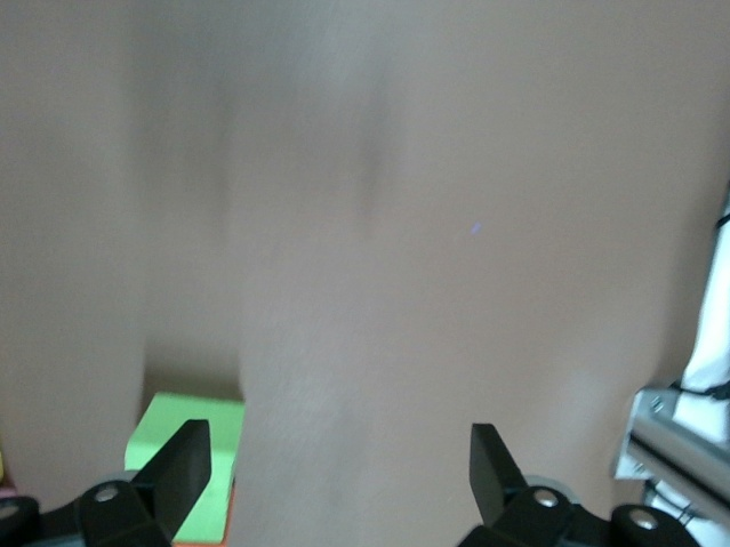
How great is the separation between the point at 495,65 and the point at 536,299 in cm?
17.1

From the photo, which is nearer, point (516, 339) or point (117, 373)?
point (117, 373)

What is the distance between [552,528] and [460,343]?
9.48 inches

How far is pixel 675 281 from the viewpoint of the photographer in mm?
357

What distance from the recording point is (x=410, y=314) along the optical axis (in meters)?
0.320

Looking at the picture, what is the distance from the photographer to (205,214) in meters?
0.282

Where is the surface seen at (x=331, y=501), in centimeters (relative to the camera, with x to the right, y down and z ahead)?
(-2.5, 17.5, 33.5)

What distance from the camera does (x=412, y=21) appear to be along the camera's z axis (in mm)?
285

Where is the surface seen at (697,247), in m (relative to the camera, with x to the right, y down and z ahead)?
(0.271, -0.021, 0.356)

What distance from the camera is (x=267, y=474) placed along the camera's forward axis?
322 mm

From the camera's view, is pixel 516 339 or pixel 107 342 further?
pixel 516 339

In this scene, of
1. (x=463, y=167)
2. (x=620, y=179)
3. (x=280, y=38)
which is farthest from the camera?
(x=620, y=179)

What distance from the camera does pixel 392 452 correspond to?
0.337 m

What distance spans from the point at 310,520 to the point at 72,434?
0.178 metres

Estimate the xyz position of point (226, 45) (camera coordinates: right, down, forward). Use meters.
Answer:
(-0.083, -0.138, 0.267)

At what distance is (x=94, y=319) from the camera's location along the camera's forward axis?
281 mm

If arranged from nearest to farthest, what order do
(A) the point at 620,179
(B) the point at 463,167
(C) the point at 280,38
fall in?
(C) the point at 280,38 → (B) the point at 463,167 → (A) the point at 620,179

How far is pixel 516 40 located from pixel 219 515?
1.162 feet

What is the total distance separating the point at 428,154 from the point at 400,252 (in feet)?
0.228

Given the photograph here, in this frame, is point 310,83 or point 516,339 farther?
point 516,339

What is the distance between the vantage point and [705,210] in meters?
0.351

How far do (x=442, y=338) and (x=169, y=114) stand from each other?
0.235 m

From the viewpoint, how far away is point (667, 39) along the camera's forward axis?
31.9cm
